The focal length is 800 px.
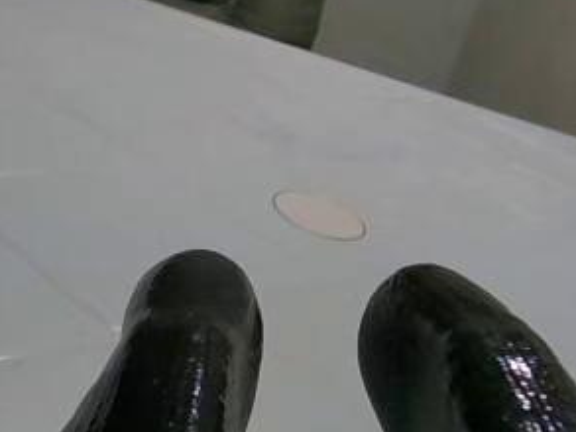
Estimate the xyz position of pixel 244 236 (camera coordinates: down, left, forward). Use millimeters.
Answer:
(9, 18, 351)

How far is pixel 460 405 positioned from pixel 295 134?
445mm

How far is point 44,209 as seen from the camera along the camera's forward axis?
0.311 metres

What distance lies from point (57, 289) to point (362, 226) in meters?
0.185

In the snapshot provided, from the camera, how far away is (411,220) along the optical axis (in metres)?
0.439

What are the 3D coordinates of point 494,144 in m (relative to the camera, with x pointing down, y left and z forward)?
(-0.060, -0.174, 0.680)

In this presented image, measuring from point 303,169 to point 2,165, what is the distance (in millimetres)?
180

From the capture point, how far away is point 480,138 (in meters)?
0.677

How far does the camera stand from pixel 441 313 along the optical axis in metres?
0.085

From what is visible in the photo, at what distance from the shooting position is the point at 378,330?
0.097 meters

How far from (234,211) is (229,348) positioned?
29.6 centimetres

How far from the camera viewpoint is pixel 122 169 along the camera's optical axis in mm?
373

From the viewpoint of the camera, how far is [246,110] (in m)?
0.521

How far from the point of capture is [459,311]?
0.084m

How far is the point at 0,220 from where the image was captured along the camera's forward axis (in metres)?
0.292

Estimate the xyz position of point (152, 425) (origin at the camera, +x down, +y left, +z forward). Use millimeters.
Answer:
(17, 11, 65)
